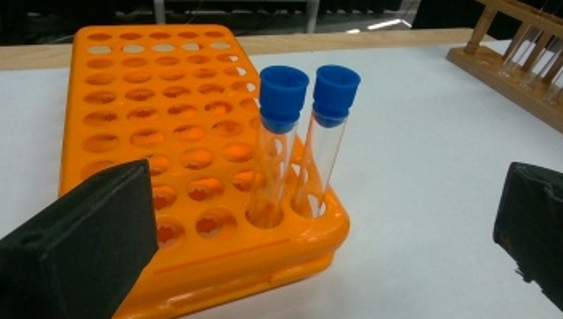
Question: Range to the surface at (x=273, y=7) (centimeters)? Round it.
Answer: About 219 centimeters

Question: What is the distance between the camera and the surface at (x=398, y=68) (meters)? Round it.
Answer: About 0.42 meters

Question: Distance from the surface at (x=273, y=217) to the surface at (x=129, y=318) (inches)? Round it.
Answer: About 3 inches

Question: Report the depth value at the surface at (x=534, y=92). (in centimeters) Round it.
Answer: About 38 centimeters

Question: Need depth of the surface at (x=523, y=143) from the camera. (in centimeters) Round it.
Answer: About 32 centimeters

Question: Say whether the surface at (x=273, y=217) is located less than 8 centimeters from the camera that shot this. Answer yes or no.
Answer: No

